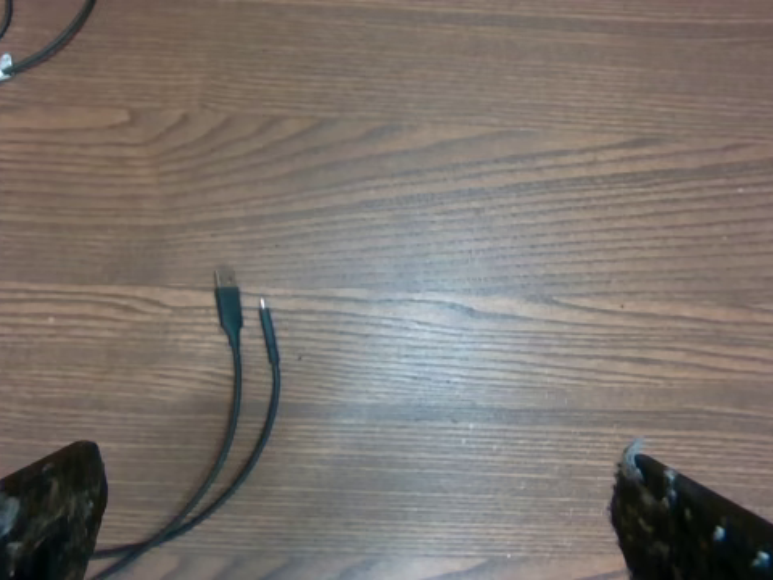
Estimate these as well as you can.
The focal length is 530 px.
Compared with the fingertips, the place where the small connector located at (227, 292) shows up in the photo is higher.
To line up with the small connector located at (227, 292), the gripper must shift left.
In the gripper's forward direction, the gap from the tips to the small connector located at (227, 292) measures 0.23 m.
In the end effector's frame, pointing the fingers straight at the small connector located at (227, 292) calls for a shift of 0.09 m to the left and 0.08 m down.
